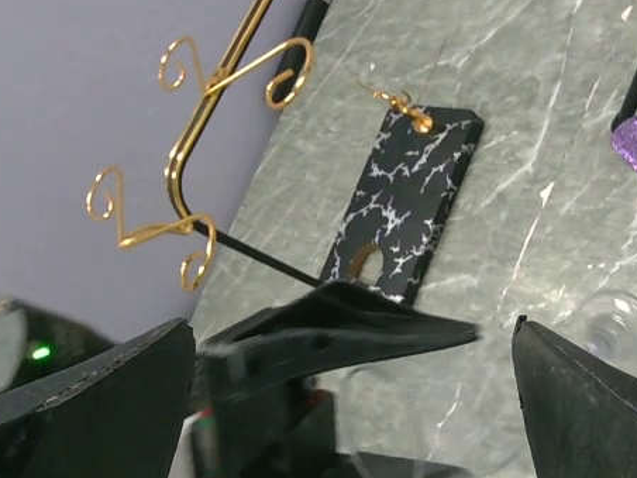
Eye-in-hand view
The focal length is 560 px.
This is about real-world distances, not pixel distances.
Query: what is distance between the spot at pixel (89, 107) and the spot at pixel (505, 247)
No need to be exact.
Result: Roughly 588 mm
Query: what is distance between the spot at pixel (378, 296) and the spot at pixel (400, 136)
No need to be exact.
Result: Roughly 432 mm
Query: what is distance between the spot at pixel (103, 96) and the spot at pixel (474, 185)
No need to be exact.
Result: Roughly 525 mm
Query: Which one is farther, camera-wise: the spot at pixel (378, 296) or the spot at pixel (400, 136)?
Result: The spot at pixel (400, 136)
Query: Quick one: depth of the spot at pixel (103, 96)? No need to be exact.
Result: Roughly 800 mm
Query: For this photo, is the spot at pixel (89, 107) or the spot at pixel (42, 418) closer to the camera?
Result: The spot at pixel (42, 418)
